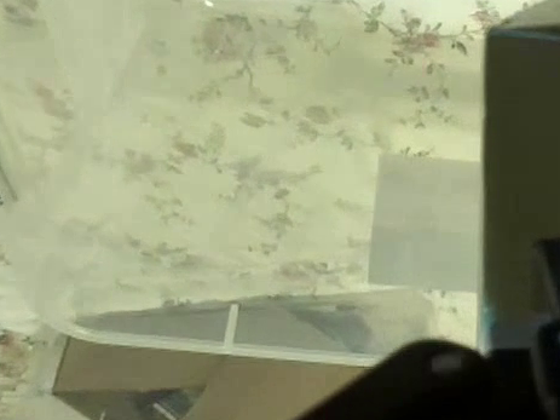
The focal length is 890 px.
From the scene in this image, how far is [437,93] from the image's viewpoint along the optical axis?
721 mm

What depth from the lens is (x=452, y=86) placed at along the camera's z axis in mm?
712

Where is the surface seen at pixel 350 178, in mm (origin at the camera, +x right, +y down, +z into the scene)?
(66, -30, 836)

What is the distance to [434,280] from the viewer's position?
0.578 metres

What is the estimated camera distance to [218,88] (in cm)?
76.9

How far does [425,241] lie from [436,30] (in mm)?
178

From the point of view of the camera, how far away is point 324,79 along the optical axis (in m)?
0.734

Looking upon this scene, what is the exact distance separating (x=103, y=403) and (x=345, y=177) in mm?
487

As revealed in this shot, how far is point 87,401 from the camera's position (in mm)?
1142

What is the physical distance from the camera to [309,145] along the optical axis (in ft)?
2.649

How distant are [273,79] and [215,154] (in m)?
0.122

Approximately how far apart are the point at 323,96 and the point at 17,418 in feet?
2.197

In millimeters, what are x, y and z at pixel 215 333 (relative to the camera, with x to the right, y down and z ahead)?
(-37, 74, 553)

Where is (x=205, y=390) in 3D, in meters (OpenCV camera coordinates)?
(-0.082, 0.206, 1.055)

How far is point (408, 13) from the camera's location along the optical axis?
2.166 feet

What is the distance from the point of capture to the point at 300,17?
0.685 m

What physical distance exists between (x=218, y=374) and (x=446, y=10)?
1.828ft
